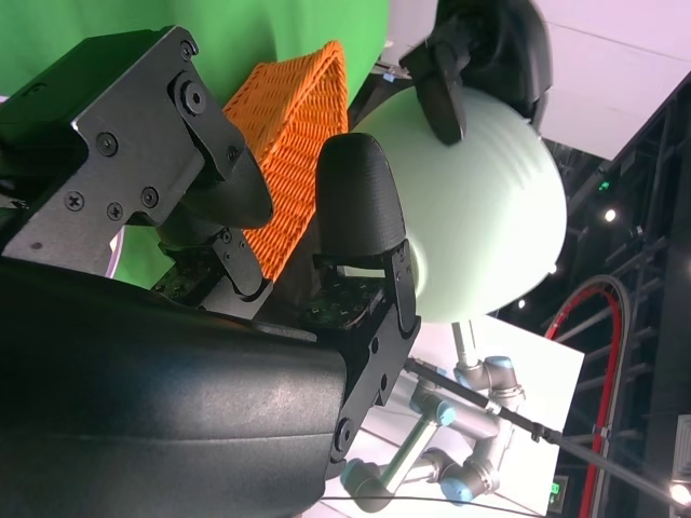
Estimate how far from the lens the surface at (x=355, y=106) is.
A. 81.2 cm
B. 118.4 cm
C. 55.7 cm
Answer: B
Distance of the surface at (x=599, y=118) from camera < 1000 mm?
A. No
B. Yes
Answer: A
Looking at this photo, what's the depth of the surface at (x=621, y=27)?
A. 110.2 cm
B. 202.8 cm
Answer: B
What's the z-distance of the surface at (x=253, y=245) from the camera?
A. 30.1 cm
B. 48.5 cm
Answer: B
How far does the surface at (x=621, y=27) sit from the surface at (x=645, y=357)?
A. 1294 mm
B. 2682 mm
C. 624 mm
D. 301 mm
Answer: B
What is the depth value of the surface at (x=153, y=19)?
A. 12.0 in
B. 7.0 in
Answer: A
